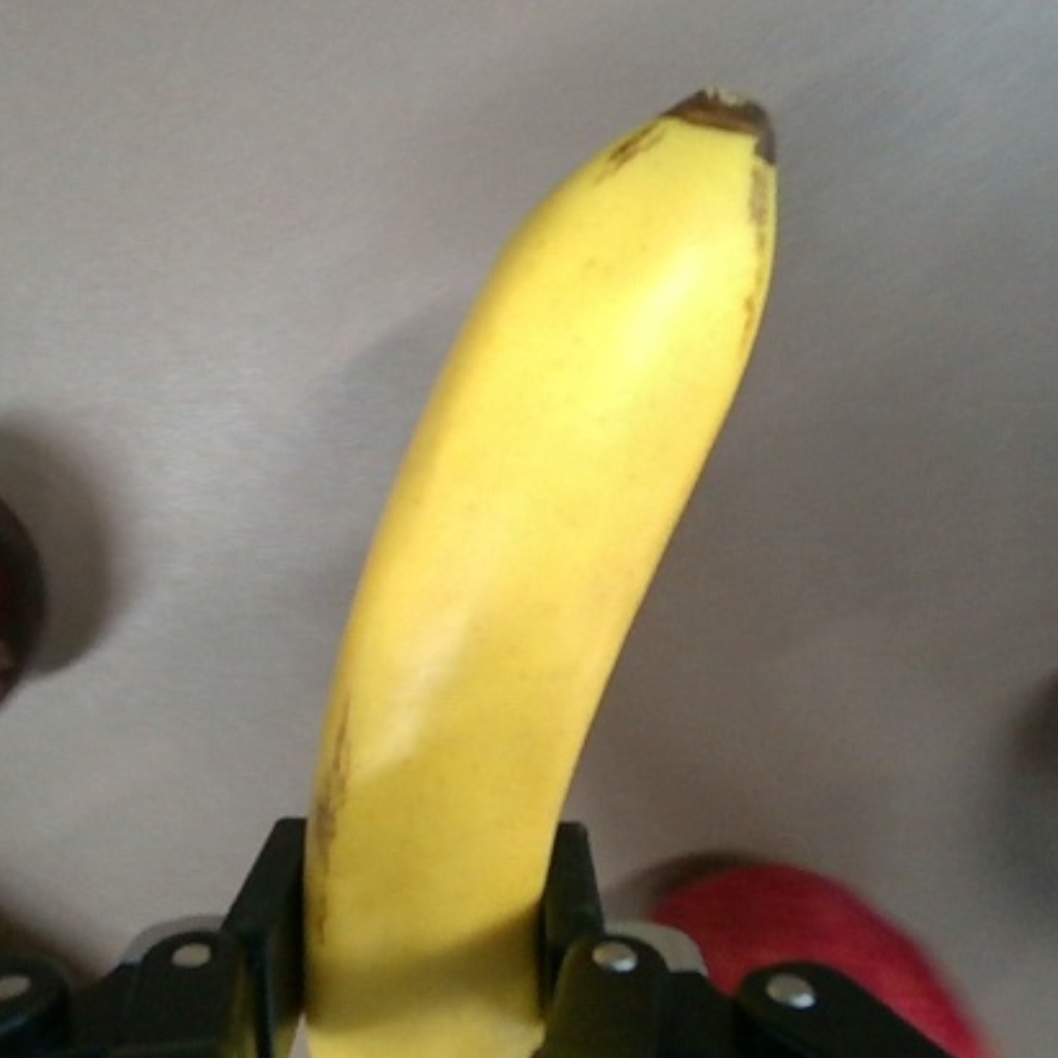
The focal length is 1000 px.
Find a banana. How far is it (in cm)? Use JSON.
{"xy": [580, 400], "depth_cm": 11.3}
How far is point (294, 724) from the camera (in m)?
0.236
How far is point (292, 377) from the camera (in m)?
0.218
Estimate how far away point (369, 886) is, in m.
0.127
